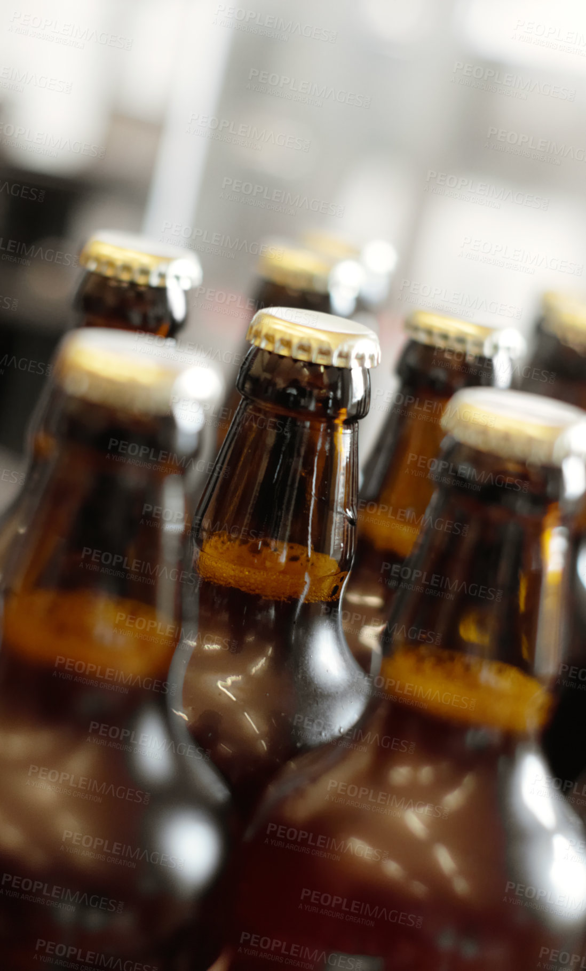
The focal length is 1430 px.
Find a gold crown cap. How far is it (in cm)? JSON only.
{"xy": [133, 374], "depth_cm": 28.6}
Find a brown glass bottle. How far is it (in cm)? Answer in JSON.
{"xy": [281, 552], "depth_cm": 30.2}
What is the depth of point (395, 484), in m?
0.38
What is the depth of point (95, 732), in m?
0.29
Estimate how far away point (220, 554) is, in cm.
30.6
